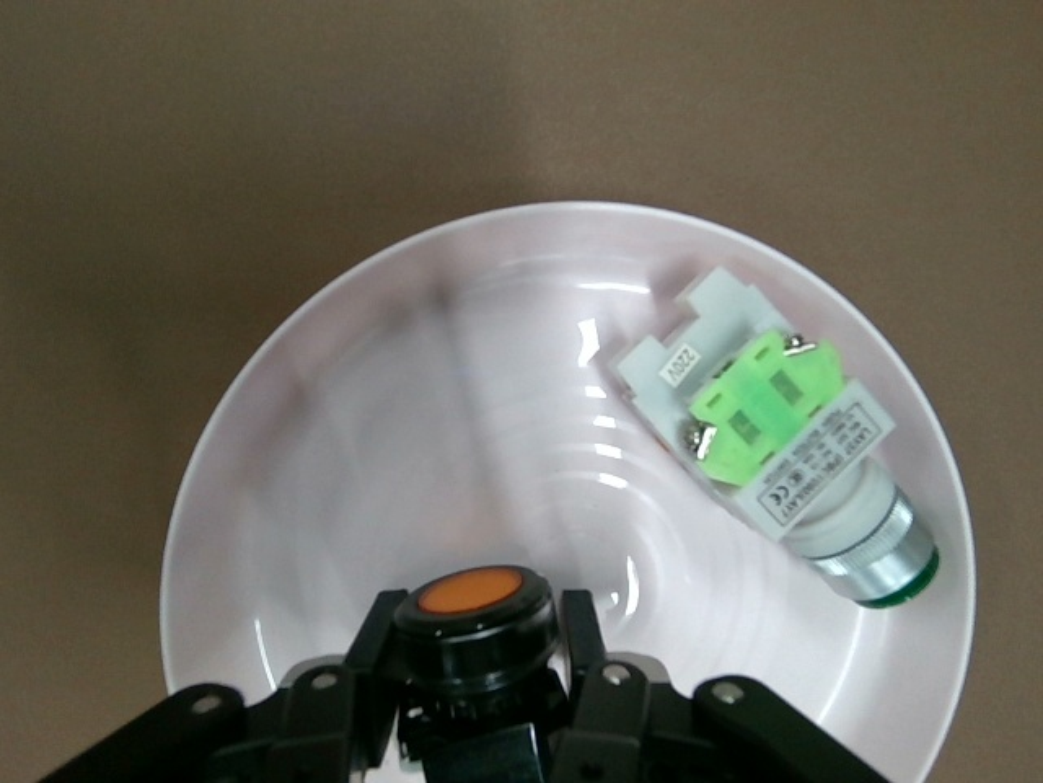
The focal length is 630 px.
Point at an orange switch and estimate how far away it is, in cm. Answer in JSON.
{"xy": [475, 592], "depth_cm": 13.3}
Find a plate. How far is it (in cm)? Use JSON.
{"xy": [393, 426], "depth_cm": 15.0}
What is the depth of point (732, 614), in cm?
16.1
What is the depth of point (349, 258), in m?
0.15
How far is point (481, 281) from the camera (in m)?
0.14
